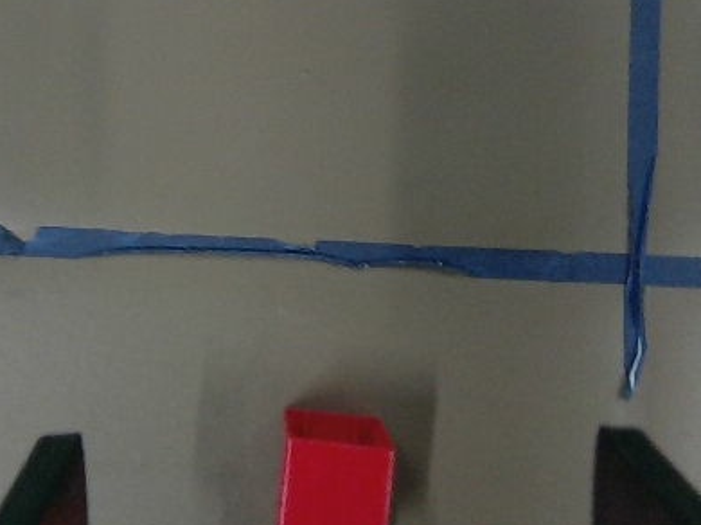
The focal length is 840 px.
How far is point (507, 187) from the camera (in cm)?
27.1
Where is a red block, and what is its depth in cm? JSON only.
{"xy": [338, 453], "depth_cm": 23.5}
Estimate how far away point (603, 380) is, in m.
0.27
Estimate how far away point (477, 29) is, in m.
0.27
